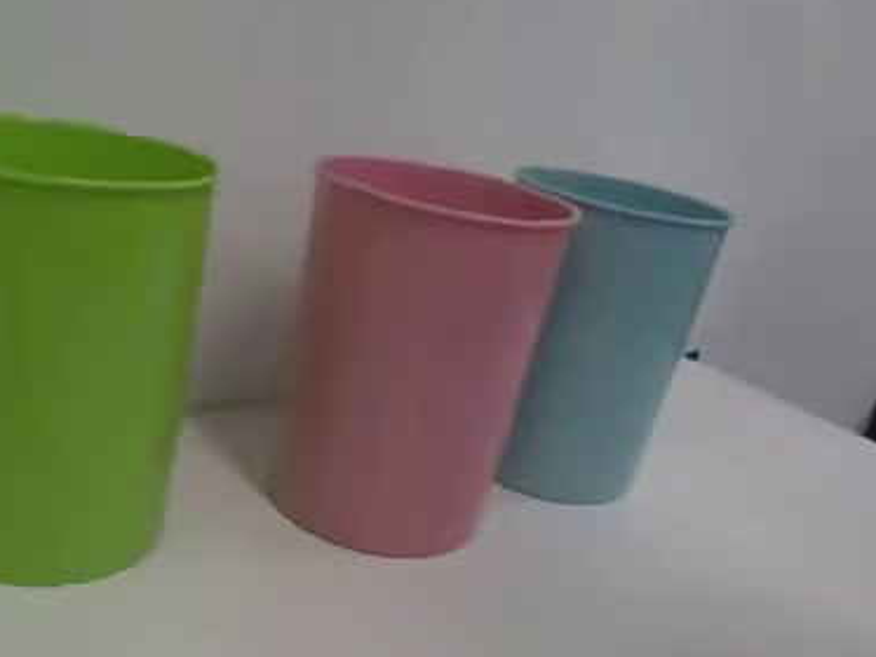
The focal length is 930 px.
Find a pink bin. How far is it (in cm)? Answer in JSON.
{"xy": [419, 324], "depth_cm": 52.4}
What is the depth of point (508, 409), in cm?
58.1
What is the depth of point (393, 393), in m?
0.544
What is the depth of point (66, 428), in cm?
46.5
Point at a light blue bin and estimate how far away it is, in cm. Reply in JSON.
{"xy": [632, 278], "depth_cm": 62.2}
